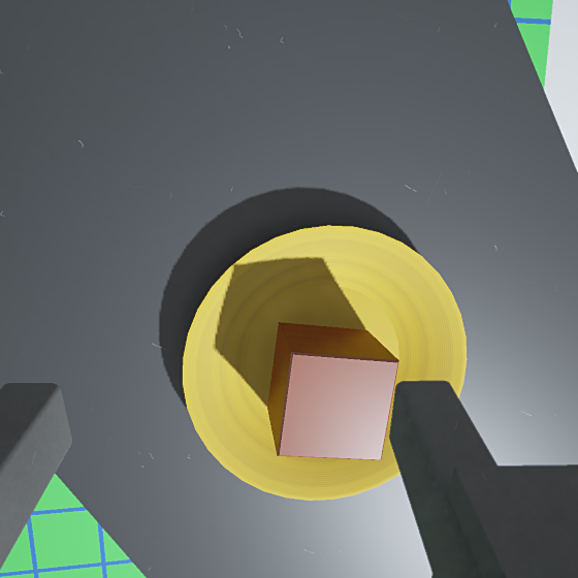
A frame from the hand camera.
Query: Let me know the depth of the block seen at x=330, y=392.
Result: 26.4 cm
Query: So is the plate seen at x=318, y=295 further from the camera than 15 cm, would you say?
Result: yep
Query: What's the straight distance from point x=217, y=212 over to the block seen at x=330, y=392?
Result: 13.4 cm
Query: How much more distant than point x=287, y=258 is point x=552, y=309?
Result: 5.2 cm
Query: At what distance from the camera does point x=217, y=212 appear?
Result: 30.1 cm
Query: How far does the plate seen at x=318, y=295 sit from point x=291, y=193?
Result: 7.1 cm
